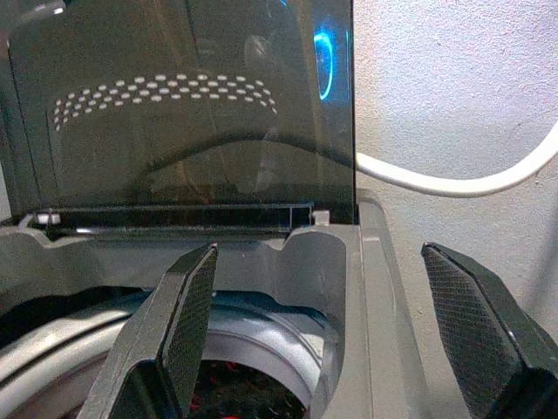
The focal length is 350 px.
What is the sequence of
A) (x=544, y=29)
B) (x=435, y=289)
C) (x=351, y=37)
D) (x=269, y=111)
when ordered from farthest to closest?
(x=544, y=29) → (x=269, y=111) → (x=351, y=37) → (x=435, y=289)

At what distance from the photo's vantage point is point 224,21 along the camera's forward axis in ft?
1.11

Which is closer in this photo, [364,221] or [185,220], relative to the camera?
[364,221]

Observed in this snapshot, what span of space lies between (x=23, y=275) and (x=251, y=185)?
29.2 cm

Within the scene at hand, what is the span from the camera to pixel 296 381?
0.43 metres

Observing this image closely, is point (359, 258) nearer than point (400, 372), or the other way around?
point (400, 372)

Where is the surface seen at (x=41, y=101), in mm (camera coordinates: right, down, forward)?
(-276, -120, 407)

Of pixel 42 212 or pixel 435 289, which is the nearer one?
pixel 435 289

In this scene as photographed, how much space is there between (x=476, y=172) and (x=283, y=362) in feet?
1.17

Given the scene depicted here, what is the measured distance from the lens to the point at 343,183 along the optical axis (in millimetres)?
366

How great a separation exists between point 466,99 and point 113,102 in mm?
431

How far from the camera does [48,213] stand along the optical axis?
1.412 feet

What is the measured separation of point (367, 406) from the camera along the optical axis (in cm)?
15.0

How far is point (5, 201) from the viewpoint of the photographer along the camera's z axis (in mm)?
453

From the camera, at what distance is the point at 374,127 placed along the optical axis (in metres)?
0.49

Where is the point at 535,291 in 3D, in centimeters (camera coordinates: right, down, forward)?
(37.9, 12.7, 51.9)

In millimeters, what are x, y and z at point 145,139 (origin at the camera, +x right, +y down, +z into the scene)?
(-155, -76, 405)

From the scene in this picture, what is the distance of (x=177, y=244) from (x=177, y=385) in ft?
1.09

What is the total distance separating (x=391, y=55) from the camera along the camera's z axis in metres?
0.45

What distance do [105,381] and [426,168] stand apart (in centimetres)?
49.1

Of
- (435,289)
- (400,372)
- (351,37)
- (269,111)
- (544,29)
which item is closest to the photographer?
(435,289)

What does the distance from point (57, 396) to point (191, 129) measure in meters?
0.37

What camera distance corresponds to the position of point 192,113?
1.255 feet
